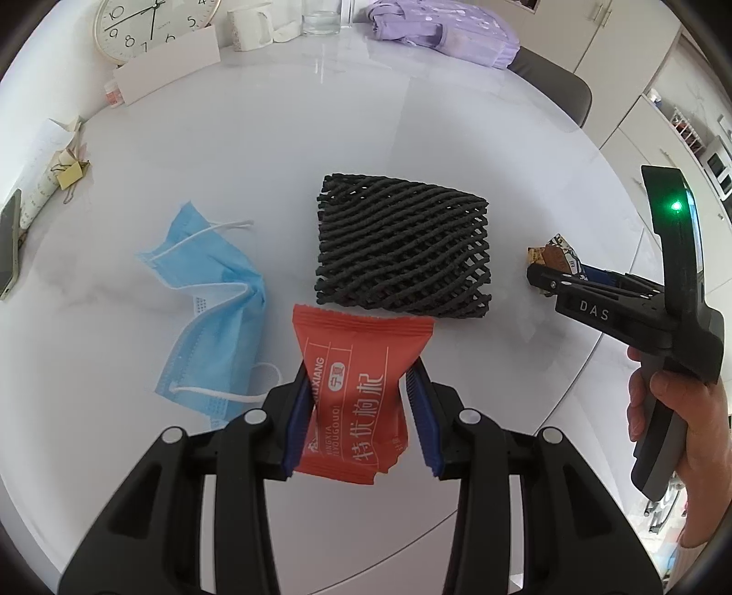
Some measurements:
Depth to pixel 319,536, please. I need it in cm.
13.0
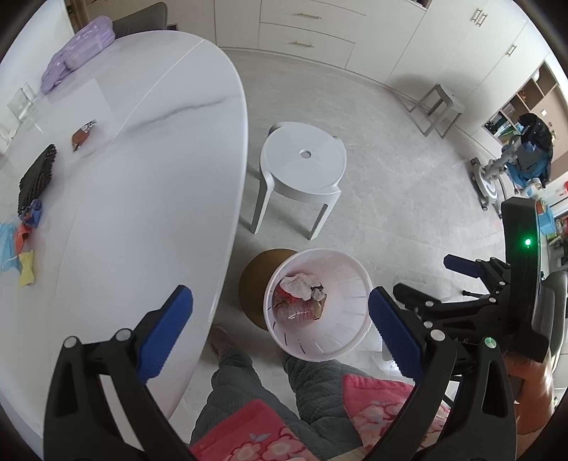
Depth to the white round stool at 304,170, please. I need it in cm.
63.7
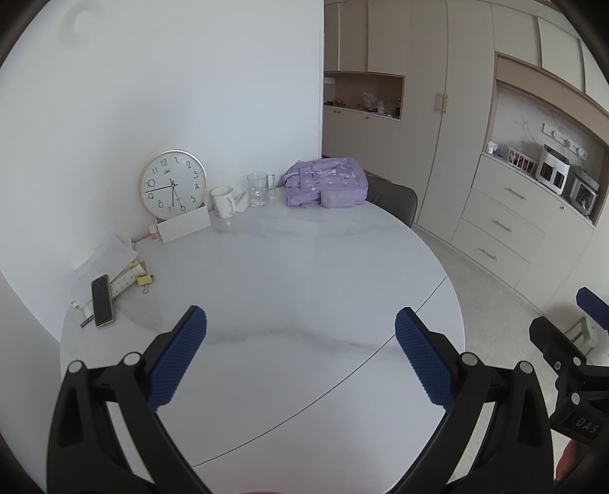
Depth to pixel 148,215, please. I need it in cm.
74.1
